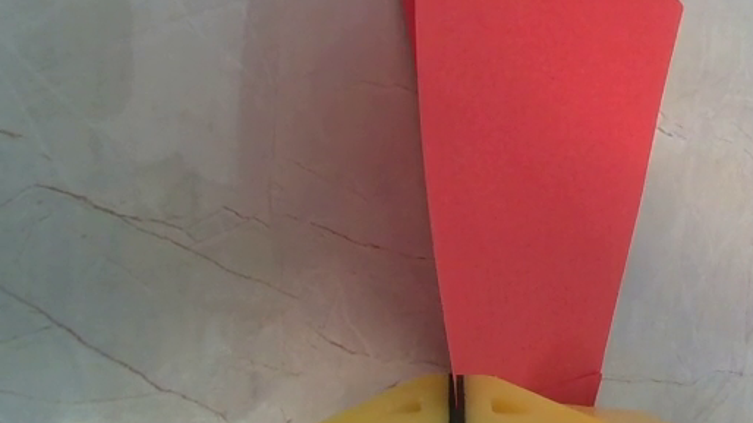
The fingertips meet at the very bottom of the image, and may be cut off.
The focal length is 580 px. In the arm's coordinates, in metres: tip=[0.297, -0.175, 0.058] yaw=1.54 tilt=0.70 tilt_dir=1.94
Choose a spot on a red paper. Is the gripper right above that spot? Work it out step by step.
Red paper: at (544, 40)
Where the gripper would land: (340, 322)
Error right in the image: about 0.054 m
Error up in the image: about 0.061 m
Image right, in the arm's axes = (cos(yaw), sin(yaw)) = (cos(1.54), sin(1.54)) = (0.031, 1.000)
Image up, in the arm's axes = (-sin(yaw), cos(yaw)) = (-1.000, 0.031)
Move = error right * image right + error up * image up = 0.054 * (0.031, 1.000) + 0.061 * (-1.000, 0.031) = (-0.059, 0.056) m
Target = tip + move = (0.297, -0.175) + (-0.059, 0.056) = (0.238, -0.119) m
Distance to move = sqrt((-0.059)^2 + 0.056^2) = 0.081 m
Lined up (within 0.02 m)? 0.081 >= 0.02, so no
